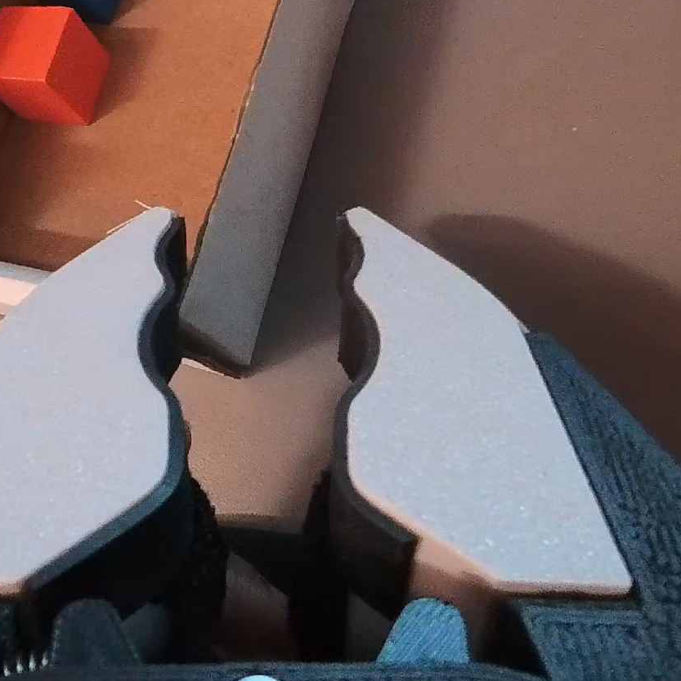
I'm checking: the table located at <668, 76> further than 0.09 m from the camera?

Yes

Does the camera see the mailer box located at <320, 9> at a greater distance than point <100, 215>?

No

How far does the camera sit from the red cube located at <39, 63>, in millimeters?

169 mm

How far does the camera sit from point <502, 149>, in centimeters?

17.1 cm

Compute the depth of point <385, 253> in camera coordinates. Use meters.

0.111 m

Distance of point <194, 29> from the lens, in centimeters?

19.4 cm

